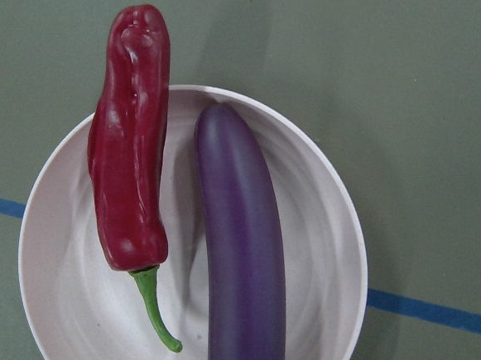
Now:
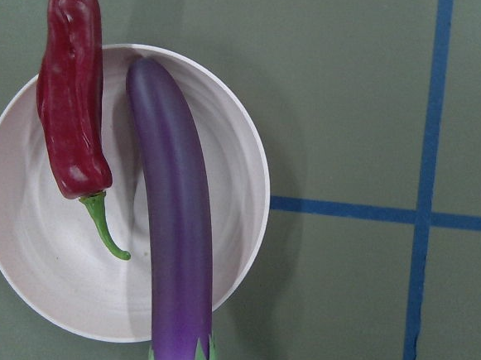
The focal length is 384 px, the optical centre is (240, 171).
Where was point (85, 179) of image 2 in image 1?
[137, 252]
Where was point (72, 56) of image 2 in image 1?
[133, 103]
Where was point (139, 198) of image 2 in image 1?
[198, 269]
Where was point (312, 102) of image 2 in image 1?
[428, 172]
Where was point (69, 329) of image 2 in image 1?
out of view
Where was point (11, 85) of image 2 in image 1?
[64, 117]
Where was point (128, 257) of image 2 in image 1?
[180, 349]
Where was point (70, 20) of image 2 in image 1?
[134, 58]
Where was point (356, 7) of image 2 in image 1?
out of view
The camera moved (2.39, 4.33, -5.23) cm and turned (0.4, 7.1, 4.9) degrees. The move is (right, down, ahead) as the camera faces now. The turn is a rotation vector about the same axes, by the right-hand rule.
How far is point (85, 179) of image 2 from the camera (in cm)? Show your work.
Same point in image 1: (137, 252)
Lens distortion: small
With the camera's turn undone = (137, 252) rotated by (-0.4, -7.1, -4.9) degrees = (92, 269)
Parallax in y = 269 - 179 = 90 px
Pixels from centre = 269 - 171 = 98 px
Depth = (focal length × move down - pixels from centre × move ahead) / parallax = (384 × 4.33 - 98 × (-5.23)) / 90 = (1662.72 - (-512.54)) / 90 = 2175.26 / 90 = 24.2 cm
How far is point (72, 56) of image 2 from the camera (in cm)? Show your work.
Same point in image 1: (133, 103)
Lens distortion: small
With the camera's turn undone = (133, 103) rotated by (-0.4, -7.1, -4.9) degrees = (74, 115)
Parallax in y = 115 - 56 = 59 px
Pixels from centre = 115 - 171 = -56 px
Depth = (focal length × move down - pixels from centre × move ahead) / parallax = (384 × 4.33 - (-56) × (-5.23)) / 59 = (1662.72 - 292.88) / 59 = 1369.84 / 59 = 23.2 cm
